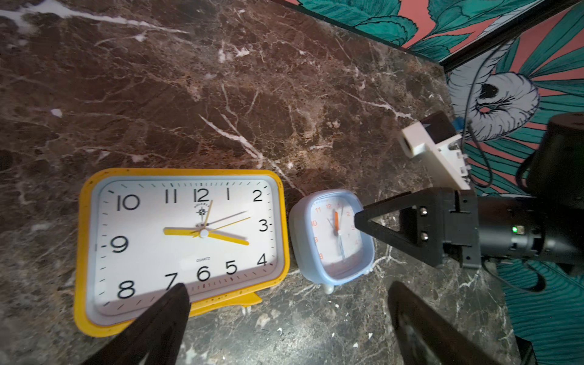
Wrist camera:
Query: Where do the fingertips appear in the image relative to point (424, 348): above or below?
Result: above
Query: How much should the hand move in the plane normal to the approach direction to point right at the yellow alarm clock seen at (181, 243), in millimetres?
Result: left by 82, then down by 28
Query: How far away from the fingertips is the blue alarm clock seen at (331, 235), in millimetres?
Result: 137
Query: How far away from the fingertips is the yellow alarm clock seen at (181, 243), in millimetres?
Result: 105
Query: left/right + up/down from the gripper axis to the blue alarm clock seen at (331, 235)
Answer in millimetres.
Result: right by 49, then down by 66
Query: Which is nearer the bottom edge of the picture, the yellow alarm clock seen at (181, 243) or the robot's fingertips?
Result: the robot's fingertips
